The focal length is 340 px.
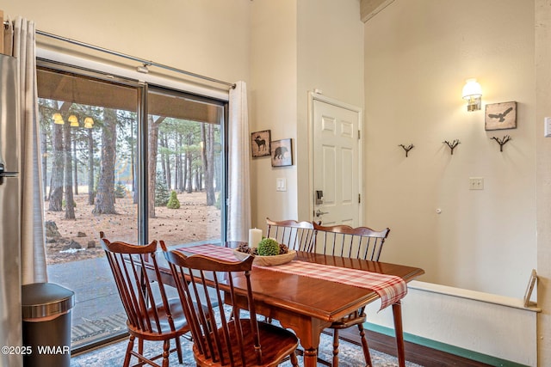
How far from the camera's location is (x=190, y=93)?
3043 mm

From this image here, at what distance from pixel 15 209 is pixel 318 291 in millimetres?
1500

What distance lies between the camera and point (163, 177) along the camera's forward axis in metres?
2.91

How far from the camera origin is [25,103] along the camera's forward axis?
199 cm

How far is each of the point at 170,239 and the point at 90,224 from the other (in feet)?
2.21

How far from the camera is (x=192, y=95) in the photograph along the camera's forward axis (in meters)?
3.08

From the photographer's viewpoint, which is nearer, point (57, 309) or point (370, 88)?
point (57, 309)

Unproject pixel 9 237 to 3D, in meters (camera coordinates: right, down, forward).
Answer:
(-1.27, 0.26, 1.64)

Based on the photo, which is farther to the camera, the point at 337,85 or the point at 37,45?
the point at 337,85

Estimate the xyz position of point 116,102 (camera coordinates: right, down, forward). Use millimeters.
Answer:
(-1201, -612, 2596)

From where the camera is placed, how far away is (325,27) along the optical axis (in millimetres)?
3445

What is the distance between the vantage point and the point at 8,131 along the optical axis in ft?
5.43

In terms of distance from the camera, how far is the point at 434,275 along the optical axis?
3492mm

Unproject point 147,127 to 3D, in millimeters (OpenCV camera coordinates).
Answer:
(-1035, -453, 2777)

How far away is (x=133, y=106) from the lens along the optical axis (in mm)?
2688

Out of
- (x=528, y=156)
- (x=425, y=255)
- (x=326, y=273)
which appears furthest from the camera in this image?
(x=425, y=255)

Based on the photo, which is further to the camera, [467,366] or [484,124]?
[484,124]

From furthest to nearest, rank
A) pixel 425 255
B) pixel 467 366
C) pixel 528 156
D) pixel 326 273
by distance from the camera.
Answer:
1. pixel 425 255
2. pixel 528 156
3. pixel 467 366
4. pixel 326 273

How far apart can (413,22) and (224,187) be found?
2632 mm

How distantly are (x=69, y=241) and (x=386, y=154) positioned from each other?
3.13 metres

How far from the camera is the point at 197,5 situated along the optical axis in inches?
121

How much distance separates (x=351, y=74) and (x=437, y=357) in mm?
2846

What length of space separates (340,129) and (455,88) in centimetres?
116
